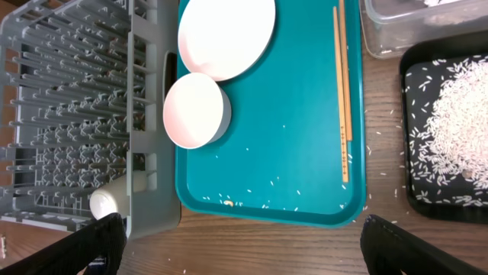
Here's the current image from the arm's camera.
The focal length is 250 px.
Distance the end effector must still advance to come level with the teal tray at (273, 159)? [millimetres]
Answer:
252 mm
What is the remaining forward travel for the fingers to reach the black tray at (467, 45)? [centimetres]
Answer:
20.9 cm
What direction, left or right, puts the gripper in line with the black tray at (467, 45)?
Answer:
right
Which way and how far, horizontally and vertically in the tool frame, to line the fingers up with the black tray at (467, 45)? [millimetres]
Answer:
right: 240 mm, up: 51 mm
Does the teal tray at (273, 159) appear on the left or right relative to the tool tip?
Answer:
right
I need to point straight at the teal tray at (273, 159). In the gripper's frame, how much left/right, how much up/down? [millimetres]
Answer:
right: 46 mm, down: 114 mm
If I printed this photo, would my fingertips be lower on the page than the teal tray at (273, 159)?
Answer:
yes
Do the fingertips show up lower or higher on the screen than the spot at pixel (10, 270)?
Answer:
higher
